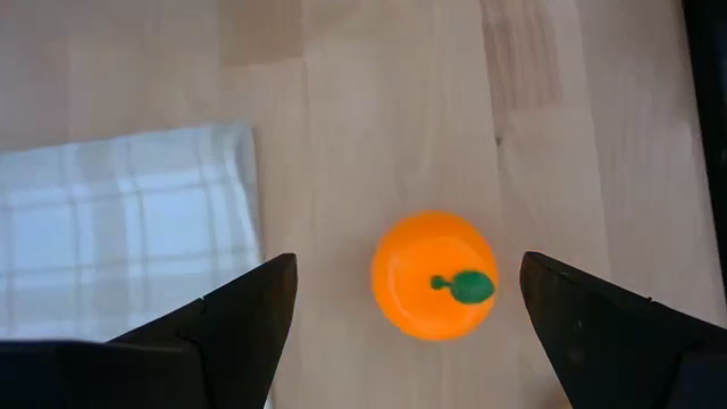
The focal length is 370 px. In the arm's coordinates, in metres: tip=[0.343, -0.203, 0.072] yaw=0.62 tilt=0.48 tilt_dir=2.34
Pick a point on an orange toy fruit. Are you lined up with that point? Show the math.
Orange toy fruit: at (433, 268)
Going straight down, the gripper lands at: (400, 268)
Offset right in the image ≈ 0.012 m
Offset up in the image ≈ 0.000 m
Image right, in the arm's axes = (cos(yaw), sin(yaw)) = (cos(0.62), sin(0.62)) = (0.814, 0.581)
Image up, in the arm's axes = (-sin(yaw), cos(yaw)) = (-0.581, 0.814)
Move = offset right * image right + offset up * image up = 0.012 * (0.814, 0.581) + 0.000 * (-0.581, 0.814) = (0.010, 0.007) m
Target = tip + move = (0.343, -0.203) + (0.010, 0.007) = (0.353, -0.196) m
Distance to move = sqrt(0.010^2 + 0.007^2) = 0.012 m
Lined up (within 0.02 m)? 0.012 < 0.02, so yes
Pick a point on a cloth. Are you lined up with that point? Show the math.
Cloth: at (130, 208)
Going straight down, the gripper lands at: (400, 268)
Offset right in the image ≈ -0.138 m
Offset up in the image ≈ 0.030 m
Image right, in the arm's axes = (cos(yaw), sin(yaw)) = (cos(0.62), sin(0.62)) = (0.814, 0.581)
Image up, in the arm's axes = (-sin(yaw), cos(yaw)) = (-0.581, 0.814)
Move = offset right * image right + offset up * image up = -0.138 * (0.814, 0.581) + 0.030 * (-0.581, 0.814) = (-0.130, -0.056) m
Target = tip + move = (0.343, -0.203) + (-0.130, -0.056) = (0.213, -0.259) m
Distance to move = sqrt((-0.130)^2 + (-0.056)^2) = 0.142 m
Lined up (within 0.02 m)? 0.142 >= 0.02, so no
